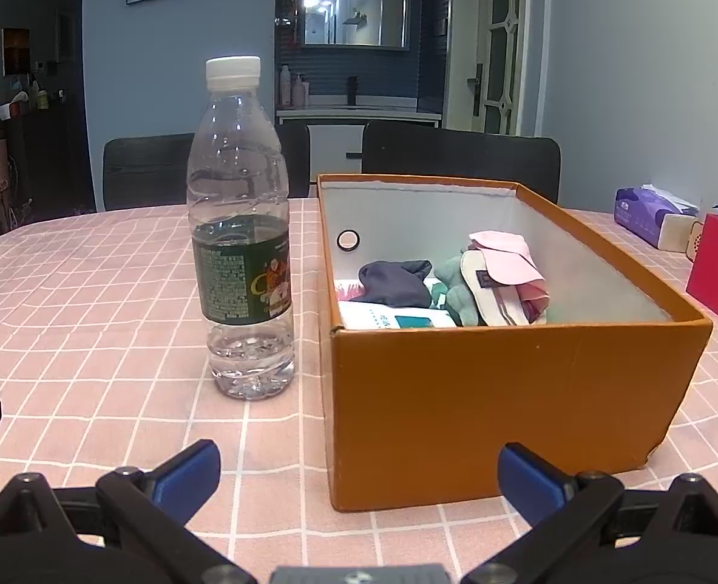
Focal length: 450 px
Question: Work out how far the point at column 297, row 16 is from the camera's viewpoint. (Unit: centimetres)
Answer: approx. 217.7cm

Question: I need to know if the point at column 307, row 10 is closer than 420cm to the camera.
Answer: yes

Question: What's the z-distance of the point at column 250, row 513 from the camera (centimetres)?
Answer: approx. 22.3cm

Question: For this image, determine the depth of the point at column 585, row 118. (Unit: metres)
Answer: approx. 1.022m

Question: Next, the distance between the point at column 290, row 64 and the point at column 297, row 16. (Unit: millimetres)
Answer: approx. 291mm

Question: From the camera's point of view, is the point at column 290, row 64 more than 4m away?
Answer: no

